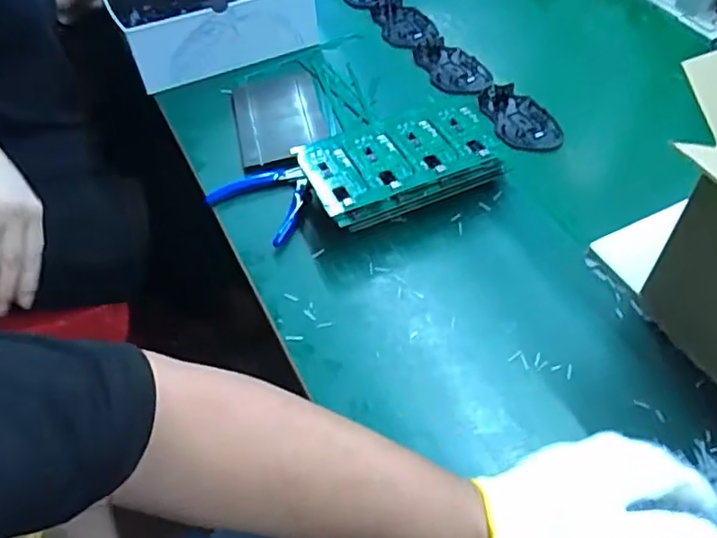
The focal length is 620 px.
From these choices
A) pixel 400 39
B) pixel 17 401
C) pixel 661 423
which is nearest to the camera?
pixel 17 401

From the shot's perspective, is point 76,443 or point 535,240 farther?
point 535,240

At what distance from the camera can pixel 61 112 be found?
79.0cm

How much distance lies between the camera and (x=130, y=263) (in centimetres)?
70.0

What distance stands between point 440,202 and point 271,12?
1.143 ft

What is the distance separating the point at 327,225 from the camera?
637 mm

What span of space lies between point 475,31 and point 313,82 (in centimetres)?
43.1

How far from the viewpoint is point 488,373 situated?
0.527 metres

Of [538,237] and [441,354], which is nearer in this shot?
[441,354]

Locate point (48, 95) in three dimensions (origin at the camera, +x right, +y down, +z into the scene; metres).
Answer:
(-0.385, -0.215, 0.773)

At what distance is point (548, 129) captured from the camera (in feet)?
2.393

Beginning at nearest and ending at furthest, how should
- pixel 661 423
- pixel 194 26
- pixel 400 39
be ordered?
pixel 661 423 → pixel 194 26 → pixel 400 39

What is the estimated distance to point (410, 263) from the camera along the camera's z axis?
0.607 metres

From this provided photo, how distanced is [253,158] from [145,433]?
15.92 inches

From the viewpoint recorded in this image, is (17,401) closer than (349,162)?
Yes

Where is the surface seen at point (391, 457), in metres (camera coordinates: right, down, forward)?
(0.020, 0.111, 0.368)

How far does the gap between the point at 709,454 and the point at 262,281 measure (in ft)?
1.307

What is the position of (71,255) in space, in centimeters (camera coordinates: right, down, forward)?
(-31.7, -1.5, 68.8)

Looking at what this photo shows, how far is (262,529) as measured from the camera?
1.226 ft

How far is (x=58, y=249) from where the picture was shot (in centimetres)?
68.3

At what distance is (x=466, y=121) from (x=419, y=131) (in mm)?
51

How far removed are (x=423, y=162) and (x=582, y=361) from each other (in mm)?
235

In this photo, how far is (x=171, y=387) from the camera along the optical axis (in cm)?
34.6
